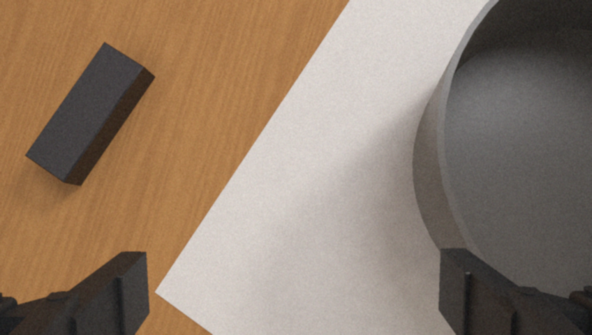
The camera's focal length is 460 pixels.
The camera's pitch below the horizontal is 80 deg.
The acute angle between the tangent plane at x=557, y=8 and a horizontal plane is 88 deg.
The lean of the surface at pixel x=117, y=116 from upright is 0 deg.
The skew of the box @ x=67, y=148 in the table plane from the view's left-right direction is 57 deg.
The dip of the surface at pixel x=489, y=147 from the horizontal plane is 0 deg.
